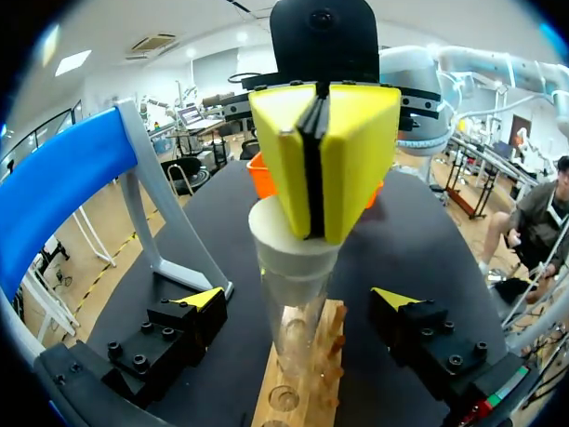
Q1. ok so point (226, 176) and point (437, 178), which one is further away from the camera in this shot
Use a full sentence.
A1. For point (226, 176) versus point (437, 178), the deeper object is point (437, 178).

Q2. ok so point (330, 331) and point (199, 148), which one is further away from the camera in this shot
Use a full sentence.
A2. For point (330, 331) versus point (199, 148), the deeper object is point (199, 148).

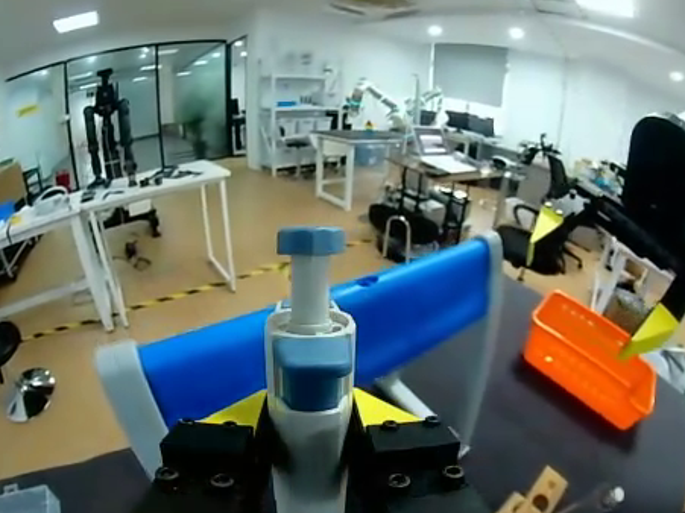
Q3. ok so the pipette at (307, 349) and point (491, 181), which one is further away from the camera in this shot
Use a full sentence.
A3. For the pipette at (307, 349) versus point (491, 181), the deeper object is point (491, 181).

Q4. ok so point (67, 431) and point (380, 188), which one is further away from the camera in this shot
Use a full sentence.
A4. For point (67, 431) versus point (380, 188), the deeper object is point (380, 188).

